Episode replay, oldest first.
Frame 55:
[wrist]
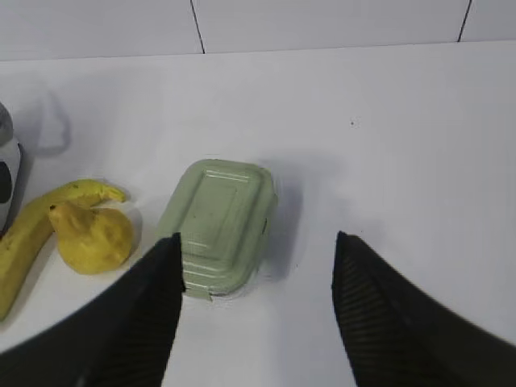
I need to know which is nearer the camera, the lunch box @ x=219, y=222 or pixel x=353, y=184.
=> The lunch box @ x=219, y=222.
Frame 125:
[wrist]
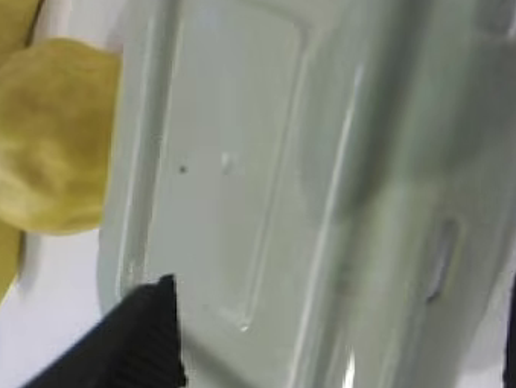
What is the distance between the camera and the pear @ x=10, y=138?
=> 245 millimetres.
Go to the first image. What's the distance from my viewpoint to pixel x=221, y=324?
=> 378 millimetres.
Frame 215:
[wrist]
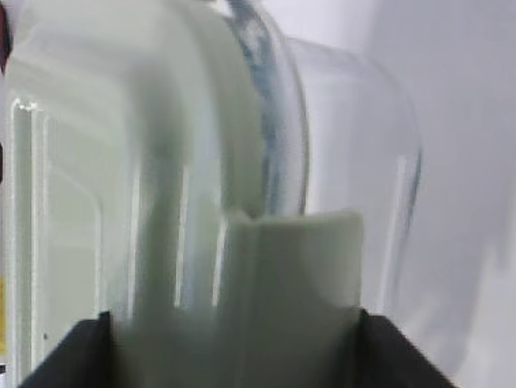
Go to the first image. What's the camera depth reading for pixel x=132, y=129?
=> 559 millimetres.
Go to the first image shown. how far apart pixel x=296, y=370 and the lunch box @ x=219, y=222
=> 147 millimetres.
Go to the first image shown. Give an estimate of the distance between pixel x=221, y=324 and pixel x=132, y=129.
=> 310 millimetres.
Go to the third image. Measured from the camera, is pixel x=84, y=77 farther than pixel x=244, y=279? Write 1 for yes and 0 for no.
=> 1
